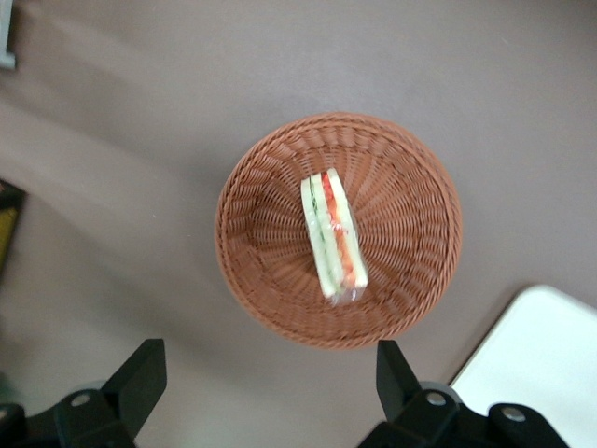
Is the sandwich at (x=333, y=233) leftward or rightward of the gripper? right
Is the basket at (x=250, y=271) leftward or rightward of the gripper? left
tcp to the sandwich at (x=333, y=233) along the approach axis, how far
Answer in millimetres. 234 millimetres
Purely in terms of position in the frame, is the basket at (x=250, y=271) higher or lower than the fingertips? higher
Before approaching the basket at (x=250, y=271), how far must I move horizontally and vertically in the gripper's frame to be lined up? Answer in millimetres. left by 52 millimetres / down by 55 millimetres
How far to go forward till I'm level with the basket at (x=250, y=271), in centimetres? 30.8 centimetres
